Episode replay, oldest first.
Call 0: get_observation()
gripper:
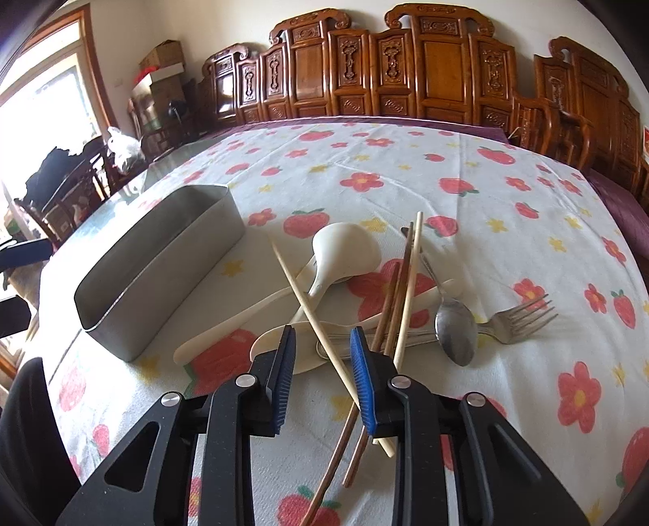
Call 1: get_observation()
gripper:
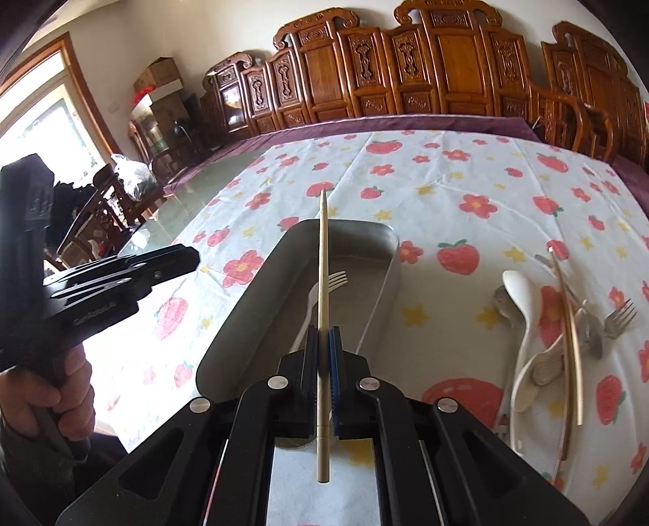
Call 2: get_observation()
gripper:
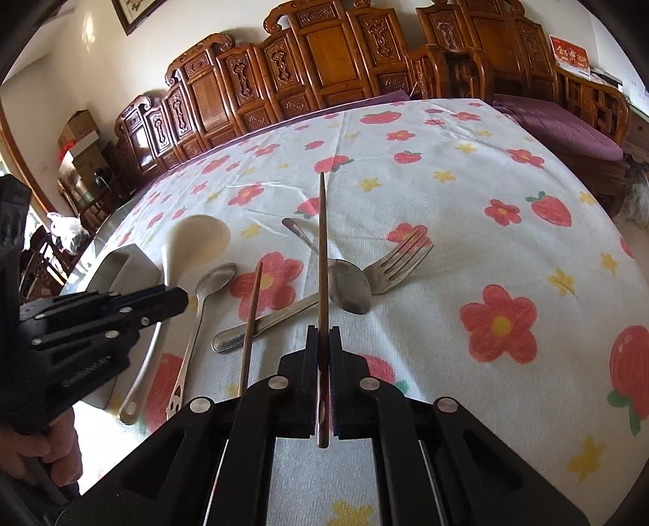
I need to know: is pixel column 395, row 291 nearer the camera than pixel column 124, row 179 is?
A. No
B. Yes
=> B
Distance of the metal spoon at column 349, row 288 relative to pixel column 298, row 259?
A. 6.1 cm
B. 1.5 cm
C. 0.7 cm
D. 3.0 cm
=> A
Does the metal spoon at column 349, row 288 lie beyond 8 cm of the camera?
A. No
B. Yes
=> B
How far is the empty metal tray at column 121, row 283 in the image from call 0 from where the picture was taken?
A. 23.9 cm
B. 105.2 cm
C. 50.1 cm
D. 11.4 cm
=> A
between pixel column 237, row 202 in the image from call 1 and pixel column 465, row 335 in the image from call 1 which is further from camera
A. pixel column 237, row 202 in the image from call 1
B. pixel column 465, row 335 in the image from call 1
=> A
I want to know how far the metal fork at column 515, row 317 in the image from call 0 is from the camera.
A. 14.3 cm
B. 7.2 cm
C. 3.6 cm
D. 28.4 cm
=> A
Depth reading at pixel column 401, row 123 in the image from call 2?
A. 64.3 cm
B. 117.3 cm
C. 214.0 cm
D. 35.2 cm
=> D
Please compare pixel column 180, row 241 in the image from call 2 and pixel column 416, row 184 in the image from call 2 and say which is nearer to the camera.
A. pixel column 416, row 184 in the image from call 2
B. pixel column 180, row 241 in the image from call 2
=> B
